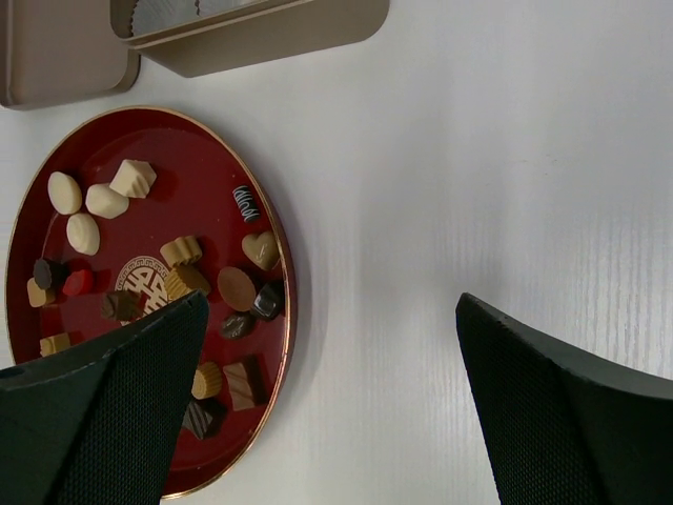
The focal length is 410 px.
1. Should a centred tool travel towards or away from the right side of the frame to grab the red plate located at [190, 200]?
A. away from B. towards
A
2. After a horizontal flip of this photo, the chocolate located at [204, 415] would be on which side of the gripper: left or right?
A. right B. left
A
